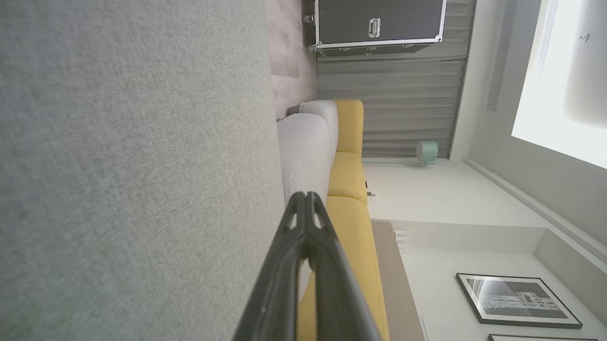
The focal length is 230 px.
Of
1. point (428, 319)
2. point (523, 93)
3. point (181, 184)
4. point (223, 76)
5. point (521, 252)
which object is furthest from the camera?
point (523, 93)

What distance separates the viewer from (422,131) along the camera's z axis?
3493 millimetres

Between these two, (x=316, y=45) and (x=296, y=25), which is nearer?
(x=296, y=25)

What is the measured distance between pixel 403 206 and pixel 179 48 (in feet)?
7.768

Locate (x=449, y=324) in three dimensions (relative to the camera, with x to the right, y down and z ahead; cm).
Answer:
(91.3, 90.0, 139.4)

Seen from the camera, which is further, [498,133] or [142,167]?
[498,133]

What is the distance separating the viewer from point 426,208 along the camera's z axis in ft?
7.175

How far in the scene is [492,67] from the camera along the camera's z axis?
2.969 m

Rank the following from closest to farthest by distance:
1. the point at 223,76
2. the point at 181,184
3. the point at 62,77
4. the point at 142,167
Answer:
the point at 62,77, the point at 142,167, the point at 181,184, the point at 223,76

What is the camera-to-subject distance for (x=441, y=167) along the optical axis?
3.247 meters

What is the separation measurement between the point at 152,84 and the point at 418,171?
135.03 inches

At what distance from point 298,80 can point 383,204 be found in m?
1.455

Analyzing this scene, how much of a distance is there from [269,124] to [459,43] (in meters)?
3.818

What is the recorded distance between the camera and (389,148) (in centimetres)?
367.4

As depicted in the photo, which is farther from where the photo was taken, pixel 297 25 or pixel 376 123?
pixel 376 123

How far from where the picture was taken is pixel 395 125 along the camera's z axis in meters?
3.510

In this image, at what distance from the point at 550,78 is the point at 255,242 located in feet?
10.862

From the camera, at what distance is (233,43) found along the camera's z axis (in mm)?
212

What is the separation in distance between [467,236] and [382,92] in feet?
7.449

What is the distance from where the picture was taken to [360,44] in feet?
7.257

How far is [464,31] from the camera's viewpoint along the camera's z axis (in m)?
2.916

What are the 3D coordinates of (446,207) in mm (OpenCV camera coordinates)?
(1380, 258, 2192)

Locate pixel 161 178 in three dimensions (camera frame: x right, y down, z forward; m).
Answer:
(-0.081, -0.001, 0.132)
